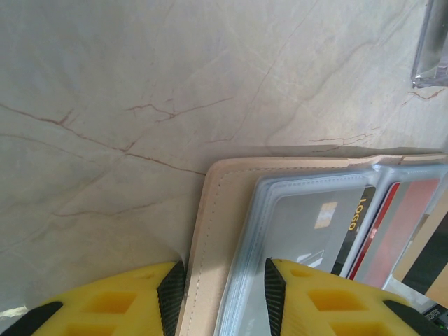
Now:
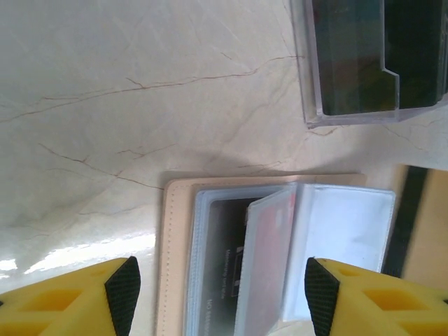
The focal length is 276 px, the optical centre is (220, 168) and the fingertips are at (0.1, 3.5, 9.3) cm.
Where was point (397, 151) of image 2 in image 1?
out of view
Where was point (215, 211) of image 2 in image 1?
[281, 211]
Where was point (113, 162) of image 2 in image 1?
[119, 124]
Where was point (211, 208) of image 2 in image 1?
[277, 207]
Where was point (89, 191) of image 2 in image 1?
[75, 177]
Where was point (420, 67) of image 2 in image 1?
out of view
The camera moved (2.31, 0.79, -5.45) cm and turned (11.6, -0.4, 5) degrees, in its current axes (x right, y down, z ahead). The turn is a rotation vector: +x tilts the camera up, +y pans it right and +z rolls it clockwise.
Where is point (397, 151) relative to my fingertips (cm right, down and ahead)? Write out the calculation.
In image 1: out of view, so can't triangulate
Estimated depth ≈ 23.1 cm
Right of the camera ≈ 15.0 cm
Down from the camera ≈ -1.5 cm
From the fingertips = (right, down, depth) - fingertips = (15.0, -1.5, 23.1) - (0.1, 3.5, 9.3) = (14.9, -5.0, 13.8) cm
Between the fingers? no
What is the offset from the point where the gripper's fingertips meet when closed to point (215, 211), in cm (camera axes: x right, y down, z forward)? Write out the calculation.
In image 1: (281, 211)
Lens distortion: small
Corrected for the turn = (281, 211) rotated by (-11.6, 0.4, -5) degrees = (293, 265)
Parallax in x = 293 - 215 = 78 px
Pixels from centre = 293 - 220 = 73 px
Depth = (focal length × move right - pixels from centre × move ahead) / parallax = (276 × 2.31 - 73 × (-5.45)) / 78 = (637.56 - (-397.85)) / 78 = 1035.41 / 78 = 13.3 cm
Right of the camera = (x - centre x) × depth / focal length = (215 - 220) × 13.3 / 276 = -0.2 cm
Down from the camera = (y - centre y) × depth / focal length = (211 - 168) × 13.3 / 276 = 2.1 cm
From the fingertips = (right, down, depth) - fingertips = (-0.2, 2.1, 13.3) - (0.1, 3.5, 9.3) = (-0.3, -1.4, 4.0) cm
Between the fingers? no
